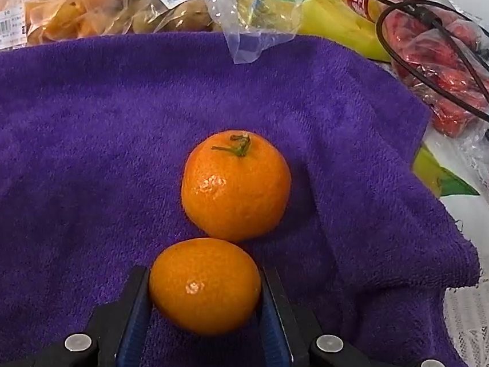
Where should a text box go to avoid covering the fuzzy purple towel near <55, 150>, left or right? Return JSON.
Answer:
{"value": "right"}
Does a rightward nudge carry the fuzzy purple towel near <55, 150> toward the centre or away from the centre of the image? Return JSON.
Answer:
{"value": "toward the centre"}
